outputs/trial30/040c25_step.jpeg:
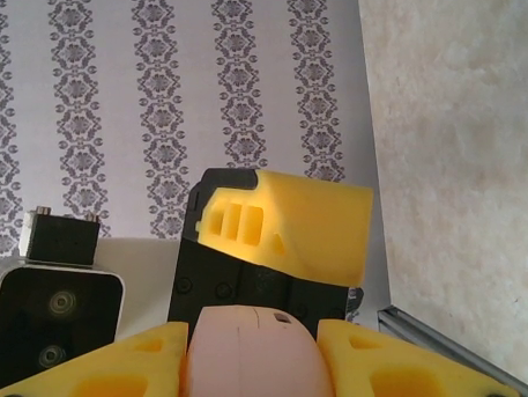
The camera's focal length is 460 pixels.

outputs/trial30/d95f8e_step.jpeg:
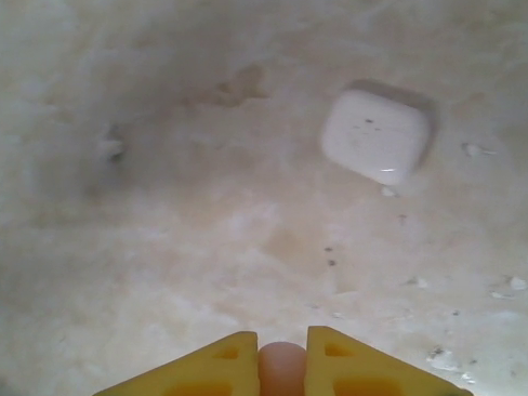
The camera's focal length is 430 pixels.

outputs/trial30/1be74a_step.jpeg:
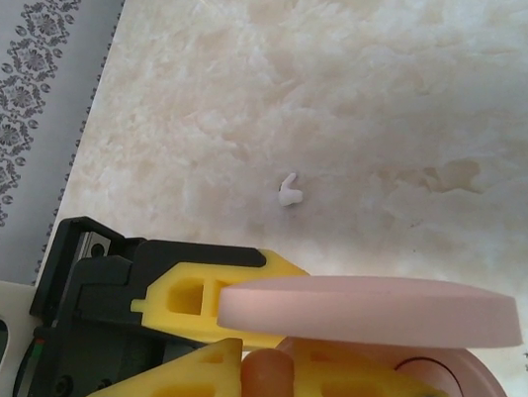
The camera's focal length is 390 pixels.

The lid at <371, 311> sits 61 mm from the camera.
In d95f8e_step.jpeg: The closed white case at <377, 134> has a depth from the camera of 229 mm.
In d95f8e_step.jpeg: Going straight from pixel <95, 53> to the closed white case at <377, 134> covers 285 mm.
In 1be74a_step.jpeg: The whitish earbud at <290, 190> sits 357 mm from the camera.
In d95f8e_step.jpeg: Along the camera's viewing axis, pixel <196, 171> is 323 mm out.
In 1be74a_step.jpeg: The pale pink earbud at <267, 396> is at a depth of 79 mm.
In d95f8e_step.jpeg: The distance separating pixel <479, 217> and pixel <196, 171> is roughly 197 mm.
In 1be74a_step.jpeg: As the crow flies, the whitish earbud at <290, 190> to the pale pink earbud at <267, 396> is 283 mm.
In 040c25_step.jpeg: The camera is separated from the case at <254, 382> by 73 mm.
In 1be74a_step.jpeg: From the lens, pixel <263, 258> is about 114 mm away.
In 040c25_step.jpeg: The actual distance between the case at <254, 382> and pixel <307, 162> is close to 728 mm.
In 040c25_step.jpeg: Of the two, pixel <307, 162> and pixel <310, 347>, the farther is pixel <307, 162>.
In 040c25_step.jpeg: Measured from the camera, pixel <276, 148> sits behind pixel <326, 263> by 674 mm.
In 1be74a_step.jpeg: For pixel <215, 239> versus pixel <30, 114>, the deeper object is pixel <30, 114>.
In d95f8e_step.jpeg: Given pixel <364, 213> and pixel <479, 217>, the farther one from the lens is pixel <364, 213>.
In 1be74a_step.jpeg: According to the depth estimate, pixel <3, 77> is 557 mm from the camera.
